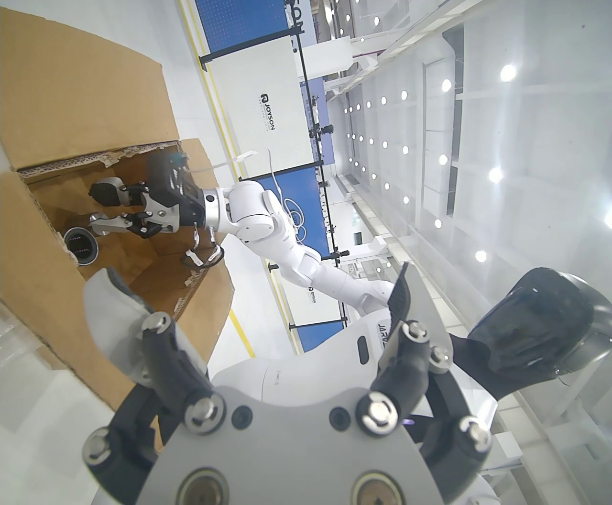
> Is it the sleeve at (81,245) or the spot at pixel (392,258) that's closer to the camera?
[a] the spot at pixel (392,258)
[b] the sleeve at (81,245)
[b] the sleeve at (81,245)
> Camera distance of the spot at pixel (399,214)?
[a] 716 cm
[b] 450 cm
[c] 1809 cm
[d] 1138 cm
[a] 716 cm
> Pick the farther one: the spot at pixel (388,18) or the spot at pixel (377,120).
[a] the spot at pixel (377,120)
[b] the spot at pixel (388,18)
[a] the spot at pixel (377,120)
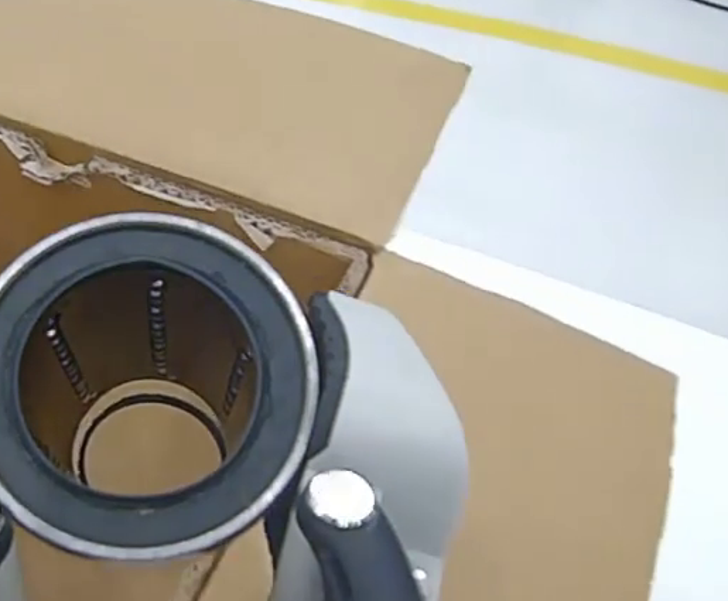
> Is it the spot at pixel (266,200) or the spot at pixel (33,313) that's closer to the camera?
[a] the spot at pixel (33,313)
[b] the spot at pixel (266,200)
[a] the spot at pixel (33,313)
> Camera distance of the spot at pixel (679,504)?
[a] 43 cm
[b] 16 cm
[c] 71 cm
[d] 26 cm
[a] 43 cm
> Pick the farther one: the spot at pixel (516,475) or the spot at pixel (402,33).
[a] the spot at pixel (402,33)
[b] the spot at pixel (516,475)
[a] the spot at pixel (402,33)
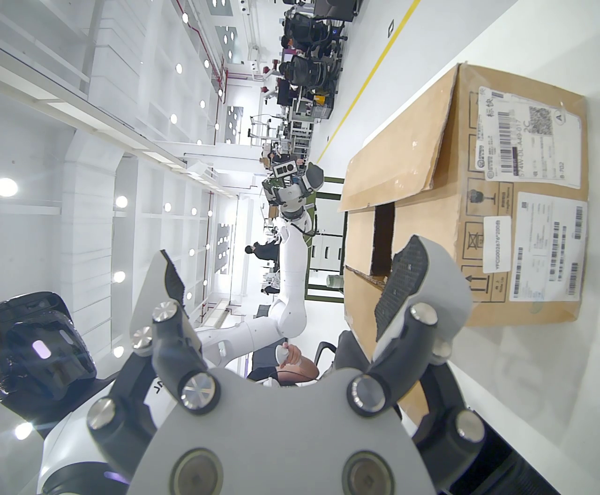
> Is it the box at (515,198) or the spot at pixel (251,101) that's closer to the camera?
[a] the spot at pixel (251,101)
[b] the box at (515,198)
[b] the box at (515,198)
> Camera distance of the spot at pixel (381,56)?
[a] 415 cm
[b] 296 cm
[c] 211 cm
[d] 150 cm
[c] 211 cm
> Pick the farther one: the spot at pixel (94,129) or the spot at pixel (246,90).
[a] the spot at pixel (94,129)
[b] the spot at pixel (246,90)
[b] the spot at pixel (246,90)
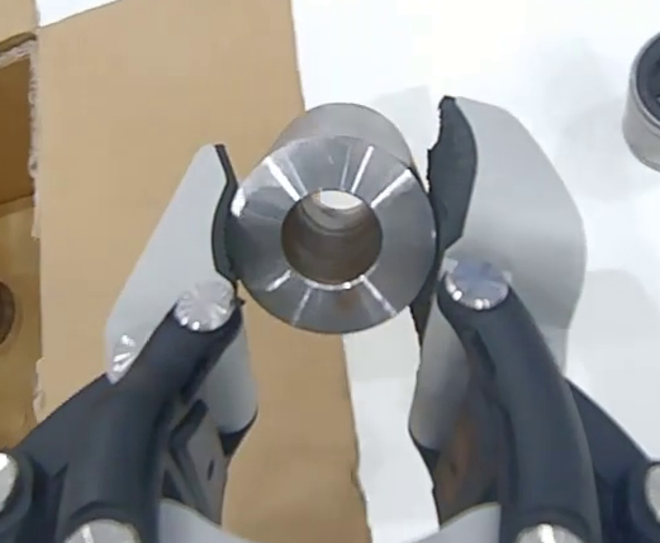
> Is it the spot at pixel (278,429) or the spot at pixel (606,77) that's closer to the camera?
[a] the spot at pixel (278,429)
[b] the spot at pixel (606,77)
[a] the spot at pixel (278,429)
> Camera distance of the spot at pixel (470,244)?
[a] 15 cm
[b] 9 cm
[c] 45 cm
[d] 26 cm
[b] 9 cm
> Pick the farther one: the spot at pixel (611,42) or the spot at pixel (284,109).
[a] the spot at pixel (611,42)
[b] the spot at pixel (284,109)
[a] the spot at pixel (611,42)
